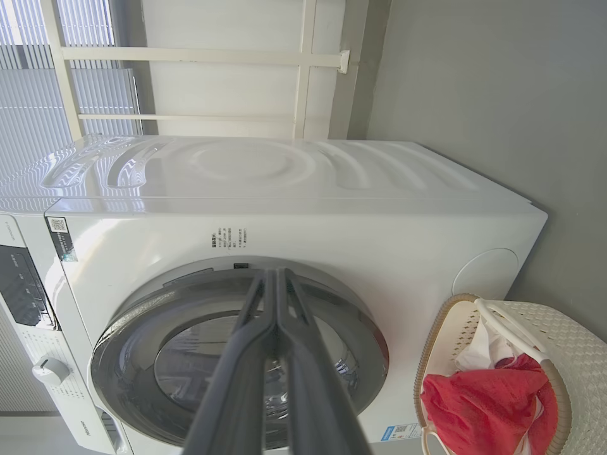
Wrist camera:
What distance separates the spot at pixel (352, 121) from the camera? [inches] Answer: Around 40.0 inches.
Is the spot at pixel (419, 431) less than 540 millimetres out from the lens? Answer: No
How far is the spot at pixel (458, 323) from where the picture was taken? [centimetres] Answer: Depth: 50.3 centimetres.
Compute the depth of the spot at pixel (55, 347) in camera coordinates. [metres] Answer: Estimated at 0.446 metres.
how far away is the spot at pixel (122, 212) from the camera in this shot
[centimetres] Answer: Maybe 35.7 centimetres.
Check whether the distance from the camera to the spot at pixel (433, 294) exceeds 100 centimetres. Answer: No
